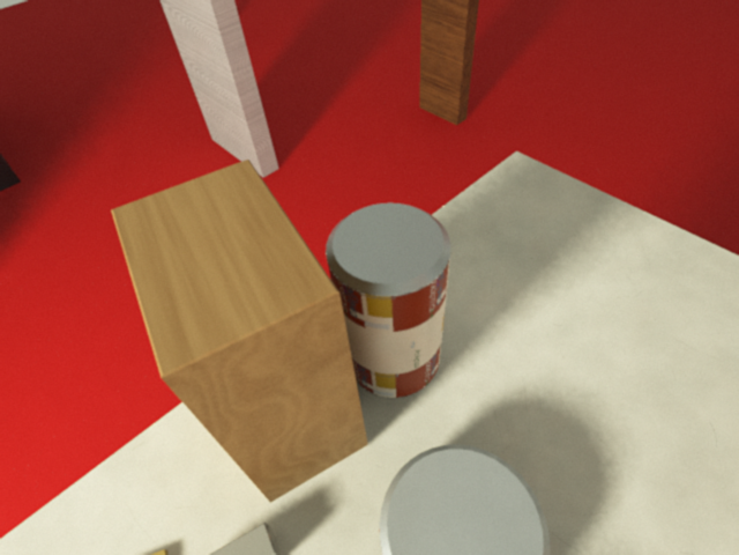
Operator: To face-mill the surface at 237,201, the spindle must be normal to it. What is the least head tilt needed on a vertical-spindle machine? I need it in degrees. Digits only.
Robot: 0
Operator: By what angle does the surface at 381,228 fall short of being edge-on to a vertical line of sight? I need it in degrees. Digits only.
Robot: 90
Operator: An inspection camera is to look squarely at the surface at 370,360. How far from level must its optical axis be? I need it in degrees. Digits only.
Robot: 0
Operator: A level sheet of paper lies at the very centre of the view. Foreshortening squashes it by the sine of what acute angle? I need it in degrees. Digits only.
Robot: 50
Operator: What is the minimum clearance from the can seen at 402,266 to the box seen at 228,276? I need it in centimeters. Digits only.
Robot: 1.4
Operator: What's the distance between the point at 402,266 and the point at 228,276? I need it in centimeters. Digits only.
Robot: 8.7
